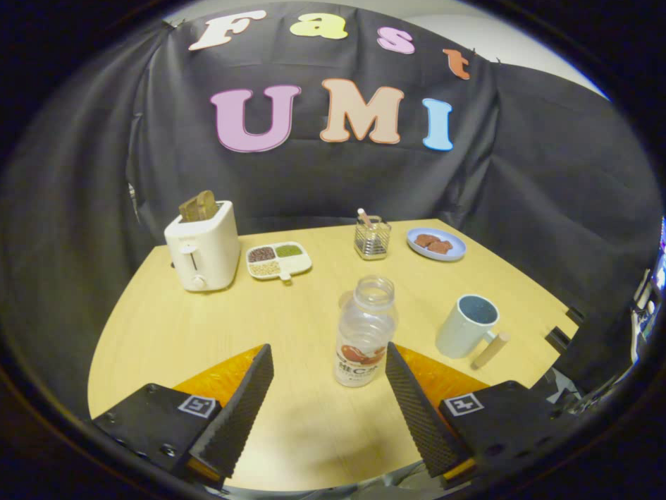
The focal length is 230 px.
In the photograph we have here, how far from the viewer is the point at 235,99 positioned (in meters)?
0.54

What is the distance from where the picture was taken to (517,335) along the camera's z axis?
318 mm

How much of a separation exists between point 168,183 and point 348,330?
79.2 centimetres

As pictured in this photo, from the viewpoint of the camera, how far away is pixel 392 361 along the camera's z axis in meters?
0.12

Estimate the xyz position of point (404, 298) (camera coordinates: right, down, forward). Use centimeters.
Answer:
(14.4, 11.1, 43.8)

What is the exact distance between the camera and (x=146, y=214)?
62.1 centimetres

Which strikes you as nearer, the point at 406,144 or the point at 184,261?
the point at 184,261

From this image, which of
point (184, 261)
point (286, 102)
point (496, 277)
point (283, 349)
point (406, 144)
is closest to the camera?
point (283, 349)

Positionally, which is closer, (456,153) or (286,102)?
(286,102)

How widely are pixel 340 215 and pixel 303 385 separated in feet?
2.35

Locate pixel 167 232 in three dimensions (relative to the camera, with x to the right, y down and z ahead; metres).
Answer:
(-0.309, -0.042, 0.351)

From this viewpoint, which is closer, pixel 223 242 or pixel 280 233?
pixel 223 242

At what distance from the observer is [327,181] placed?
31.03 inches

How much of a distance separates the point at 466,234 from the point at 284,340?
3.710 feet

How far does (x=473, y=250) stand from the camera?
660mm

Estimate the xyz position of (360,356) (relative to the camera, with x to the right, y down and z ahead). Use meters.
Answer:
(0.027, 0.121, 0.206)

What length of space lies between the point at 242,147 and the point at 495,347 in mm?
853

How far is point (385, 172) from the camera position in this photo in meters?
0.83

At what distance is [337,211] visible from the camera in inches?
33.85

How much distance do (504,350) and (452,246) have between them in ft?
1.41

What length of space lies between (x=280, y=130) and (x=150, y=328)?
28.37 inches

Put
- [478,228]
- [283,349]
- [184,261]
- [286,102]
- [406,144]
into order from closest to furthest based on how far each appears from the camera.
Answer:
[283,349] → [184,261] → [286,102] → [406,144] → [478,228]

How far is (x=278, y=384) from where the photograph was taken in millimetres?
252
